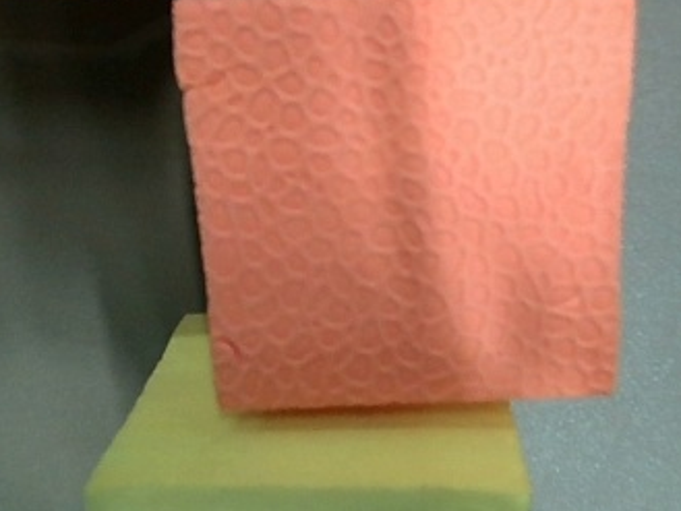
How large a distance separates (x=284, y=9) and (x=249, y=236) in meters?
0.031

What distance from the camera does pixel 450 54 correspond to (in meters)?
0.103

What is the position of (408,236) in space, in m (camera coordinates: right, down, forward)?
(0.010, -0.003, 0.112)

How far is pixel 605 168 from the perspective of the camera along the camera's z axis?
0.107 m

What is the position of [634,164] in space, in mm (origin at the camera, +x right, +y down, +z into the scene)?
(63, -20, 168)

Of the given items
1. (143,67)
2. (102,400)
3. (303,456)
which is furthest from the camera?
(102,400)

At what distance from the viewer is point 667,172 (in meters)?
0.168

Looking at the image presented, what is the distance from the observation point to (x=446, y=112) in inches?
4.16

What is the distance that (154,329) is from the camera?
0.610 feet

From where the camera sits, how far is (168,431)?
128 millimetres

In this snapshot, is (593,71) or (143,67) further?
(143,67)

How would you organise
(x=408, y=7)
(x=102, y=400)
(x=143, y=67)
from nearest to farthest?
(x=408, y=7) < (x=143, y=67) < (x=102, y=400)

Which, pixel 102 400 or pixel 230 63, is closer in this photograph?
pixel 230 63

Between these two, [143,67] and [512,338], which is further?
[143,67]

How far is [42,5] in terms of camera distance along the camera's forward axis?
0.162 meters

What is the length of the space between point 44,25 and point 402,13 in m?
0.093

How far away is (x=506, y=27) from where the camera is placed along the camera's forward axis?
0.102 meters

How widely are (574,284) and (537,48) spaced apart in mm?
34

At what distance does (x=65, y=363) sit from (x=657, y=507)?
14.7cm

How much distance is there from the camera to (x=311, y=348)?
11.8 cm

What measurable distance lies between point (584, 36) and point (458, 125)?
2.0cm

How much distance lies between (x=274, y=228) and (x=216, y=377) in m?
0.025

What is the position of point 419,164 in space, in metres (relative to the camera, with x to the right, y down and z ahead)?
(0.011, -0.012, 0.108)
